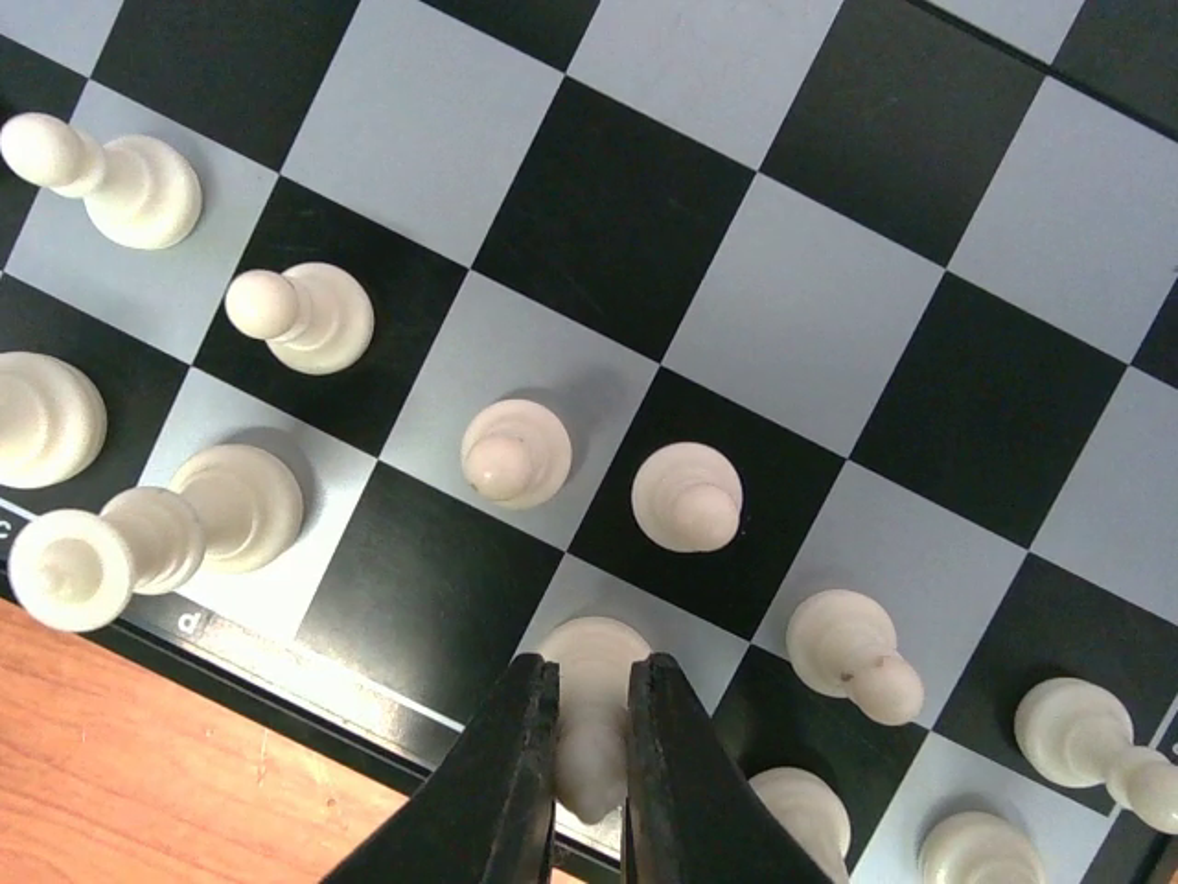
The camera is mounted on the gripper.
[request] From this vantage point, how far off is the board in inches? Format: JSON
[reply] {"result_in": 4.2}
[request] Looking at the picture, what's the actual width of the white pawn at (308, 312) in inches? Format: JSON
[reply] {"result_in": 0.6}
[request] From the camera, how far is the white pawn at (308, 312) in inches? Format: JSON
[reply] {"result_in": 3.7}
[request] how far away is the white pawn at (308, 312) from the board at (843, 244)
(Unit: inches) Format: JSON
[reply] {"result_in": 3.0}
